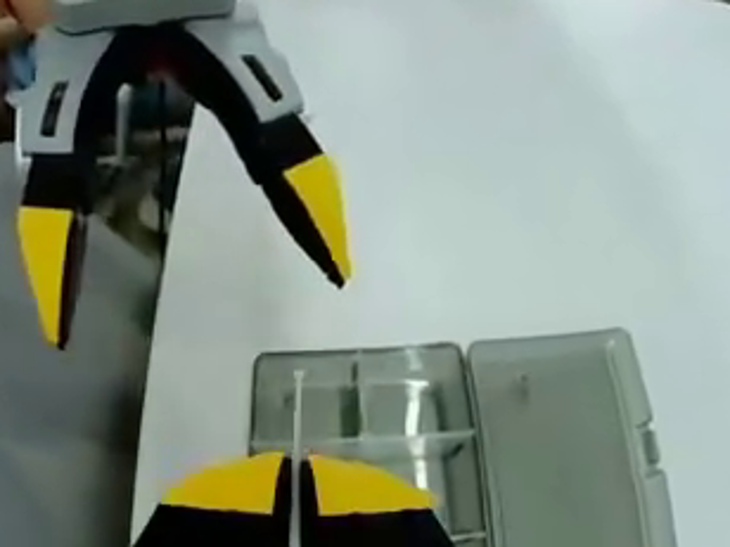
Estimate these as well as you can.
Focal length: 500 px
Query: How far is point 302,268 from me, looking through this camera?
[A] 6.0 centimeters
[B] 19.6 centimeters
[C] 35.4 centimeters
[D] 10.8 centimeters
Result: C
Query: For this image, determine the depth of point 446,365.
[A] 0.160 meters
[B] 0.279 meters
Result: B
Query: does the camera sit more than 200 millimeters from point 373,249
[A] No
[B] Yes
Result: B
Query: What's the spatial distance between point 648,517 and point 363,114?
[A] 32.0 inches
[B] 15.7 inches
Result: B
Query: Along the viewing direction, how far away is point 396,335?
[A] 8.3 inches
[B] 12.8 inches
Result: B
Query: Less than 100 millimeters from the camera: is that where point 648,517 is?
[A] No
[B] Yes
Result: A
